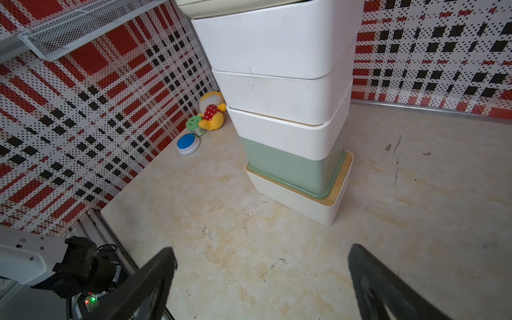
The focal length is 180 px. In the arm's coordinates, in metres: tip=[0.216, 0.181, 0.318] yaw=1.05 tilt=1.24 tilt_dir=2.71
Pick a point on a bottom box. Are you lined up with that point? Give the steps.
Bottom box: pixel (299, 205)
Where the gripper would land if lowered vertically: (305, 318)
Error right in the image ≈ 0.021 m (as if seen from straight overhead; perspective puts the point's pixel left of the landing spot)
Error up in the image ≈ 0.170 m
Image right, in the arm's axes = (cos(yaw), sin(yaw)) = (cos(1.05), sin(1.05)) = (0.498, 0.867)
Image up, in the arm's axes = (-sin(yaw), cos(yaw)) = (-0.867, 0.498)
Move = error right · image right + error up · image up = 0.021 · (0.498, 0.867) + 0.170 · (-0.867, 0.498) = (-0.137, 0.103) m
Goal = tip + move = (0.216, 0.181) + (-0.137, 0.103) = (0.079, 0.284) m
Length of the move = √((-0.137)² + 0.103²) = 0.171 m
Lined up (within 0.02 m)? 0.171 ≥ 0.02, so no
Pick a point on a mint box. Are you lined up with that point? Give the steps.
Mint box: pixel (290, 168)
Where the gripper would land if lowered vertically: (305, 318)
Error right in the image ≈ 0.019 m (as if seen from straight overhead; perspective puts the point's pixel left of the landing spot)
Error up in the image ≈ 0.179 m
Image right, in the arm's axes = (cos(yaw), sin(yaw)) = (cos(1.05), sin(1.05)) = (0.498, 0.867)
Image up, in the arm's axes = (-sin(yaw), cos(yaw)) = (-0.867, 0.498)
Move = error right · image right + error up · image up = 0.019 · (0.498, 0.867) + 0.179 · (-0.867, 0.498) = (-0.146, 0.106) m
Goal = tip + move = (0.216, 0.181) + (-0.146, 0.106) = (0.070, 0.287) m
Length of the move = √((-0.146)² + 0.106²) = 0.180 m
Lined up (within 0.02 m)? 0.180 ≥ 0.02, so no
